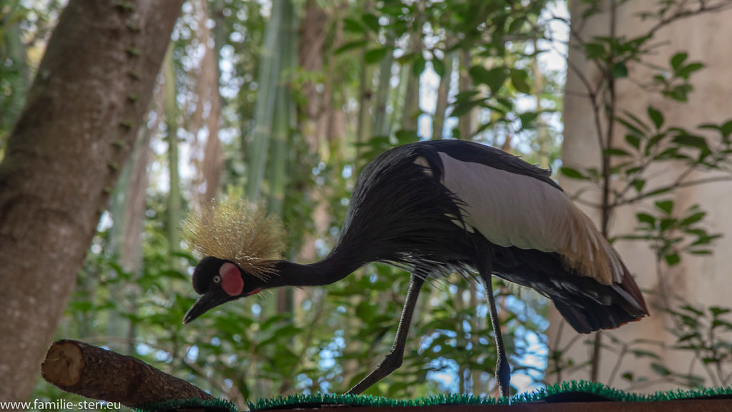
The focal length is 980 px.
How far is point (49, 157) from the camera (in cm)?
267.3
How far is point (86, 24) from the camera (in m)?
2.82
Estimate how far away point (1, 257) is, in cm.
256.2
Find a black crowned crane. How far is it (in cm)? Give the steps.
Position in the image: (436, 243)
Opposite edges: (190, 239), (611, 247)
Size in the image = sqrt((611 - 190)^2 + (247 - 239)^2) = 421 px
Physical size: about 82.0 cm
Depth = focal length * physical size / size in the image = 980 * 82.0 / 421 = 190.9 cm
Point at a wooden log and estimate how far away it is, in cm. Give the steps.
Position in the image: (111, 376)
Opposite edges: (44, 361), (214, 398)
Size in the image = sqrt((214 - 44)^2 + (398 - 361)^2) = 174 px
Physical size: about 30.5 cm
Depth = focal length * physical size / size in the image = 980 * 30.5 / 174 = 171.8 cm
